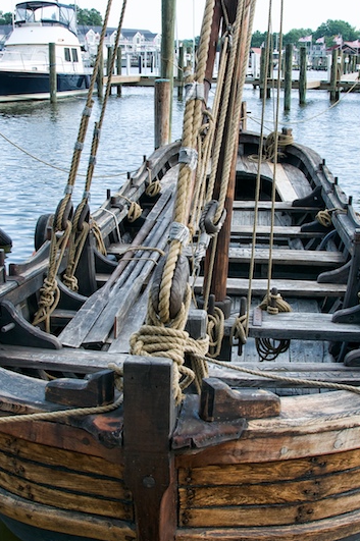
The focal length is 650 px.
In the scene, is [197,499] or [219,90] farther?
[219,90]

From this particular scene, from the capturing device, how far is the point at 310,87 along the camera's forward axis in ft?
107

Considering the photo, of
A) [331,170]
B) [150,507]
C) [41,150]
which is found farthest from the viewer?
[41,150]

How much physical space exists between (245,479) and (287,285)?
2.59 metres

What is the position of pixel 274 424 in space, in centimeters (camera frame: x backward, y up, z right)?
(-218, -52, 32)

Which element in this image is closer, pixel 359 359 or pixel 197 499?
pixel 197 499

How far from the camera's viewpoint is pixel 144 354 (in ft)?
7.03

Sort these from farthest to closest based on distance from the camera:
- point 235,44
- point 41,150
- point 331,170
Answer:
1. point 41,150
2. point 331,170
3. point 235,44

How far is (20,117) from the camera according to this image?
26.4 metres

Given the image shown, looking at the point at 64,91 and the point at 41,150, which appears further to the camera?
the point at 64,91

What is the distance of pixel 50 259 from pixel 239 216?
145 inches

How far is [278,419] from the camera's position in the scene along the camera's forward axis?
7.24ft

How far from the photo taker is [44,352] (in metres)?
3.53

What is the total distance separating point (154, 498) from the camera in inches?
83.5

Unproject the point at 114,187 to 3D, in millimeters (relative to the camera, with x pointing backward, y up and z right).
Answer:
(-13245, 1694, -1338)

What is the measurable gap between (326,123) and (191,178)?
87.1 ft

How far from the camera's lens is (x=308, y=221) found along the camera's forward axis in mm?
7175

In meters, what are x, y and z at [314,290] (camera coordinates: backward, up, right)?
(-4.65, -0.15, 0.97)

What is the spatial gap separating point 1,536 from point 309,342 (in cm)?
237

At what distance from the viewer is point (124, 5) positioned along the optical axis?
4.52 m

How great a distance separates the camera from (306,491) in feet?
7.72

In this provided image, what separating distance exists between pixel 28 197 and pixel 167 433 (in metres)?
10.4

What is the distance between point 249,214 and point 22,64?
28.0m
